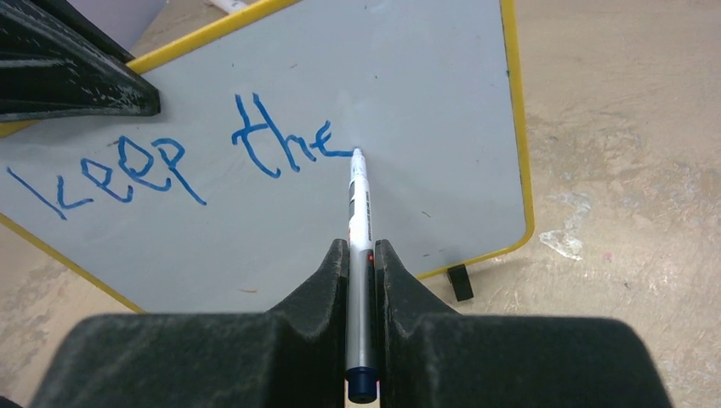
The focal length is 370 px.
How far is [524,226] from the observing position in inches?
10.00

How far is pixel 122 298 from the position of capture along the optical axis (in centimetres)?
26.4

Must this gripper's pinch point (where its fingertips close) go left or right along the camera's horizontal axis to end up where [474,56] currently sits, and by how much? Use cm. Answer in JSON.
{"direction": "right", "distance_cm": 5.3}

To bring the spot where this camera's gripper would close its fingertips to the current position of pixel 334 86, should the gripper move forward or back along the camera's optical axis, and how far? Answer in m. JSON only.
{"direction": "forward", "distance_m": 0.032}

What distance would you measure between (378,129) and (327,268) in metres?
0.11

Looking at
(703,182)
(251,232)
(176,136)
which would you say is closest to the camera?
(176,136)

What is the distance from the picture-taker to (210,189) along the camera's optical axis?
212mm

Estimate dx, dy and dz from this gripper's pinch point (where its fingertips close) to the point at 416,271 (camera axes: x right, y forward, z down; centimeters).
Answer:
(3.8, 12.5, 2.0)

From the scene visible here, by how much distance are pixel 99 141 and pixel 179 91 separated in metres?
0.06

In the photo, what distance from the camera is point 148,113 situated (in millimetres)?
173

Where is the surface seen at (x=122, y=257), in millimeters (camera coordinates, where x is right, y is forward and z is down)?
(-161, 240, 32)

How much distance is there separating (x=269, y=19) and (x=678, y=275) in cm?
29.4

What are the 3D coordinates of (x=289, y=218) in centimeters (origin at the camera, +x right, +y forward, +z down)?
(-4.9, 23.2, 0.6)

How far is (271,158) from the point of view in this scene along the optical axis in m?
0.20

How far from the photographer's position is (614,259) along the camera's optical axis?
0.861 ft

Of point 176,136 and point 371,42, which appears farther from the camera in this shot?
point 176,136

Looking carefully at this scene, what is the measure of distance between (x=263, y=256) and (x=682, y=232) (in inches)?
11.53

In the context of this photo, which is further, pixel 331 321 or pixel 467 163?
pixel 467 163

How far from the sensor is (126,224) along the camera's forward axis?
223 mm

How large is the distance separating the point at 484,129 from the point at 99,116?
0.650 feet

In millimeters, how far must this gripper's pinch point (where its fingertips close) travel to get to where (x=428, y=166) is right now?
92

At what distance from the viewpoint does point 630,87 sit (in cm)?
32.6

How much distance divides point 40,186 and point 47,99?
69 mm

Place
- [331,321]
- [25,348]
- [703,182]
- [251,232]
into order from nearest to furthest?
[331,321] → [251,232] → [703,182] → [25,348]

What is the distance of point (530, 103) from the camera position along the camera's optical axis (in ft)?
1.15

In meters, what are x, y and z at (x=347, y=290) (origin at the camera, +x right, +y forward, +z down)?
(-0.006, 0.113, 0.025)
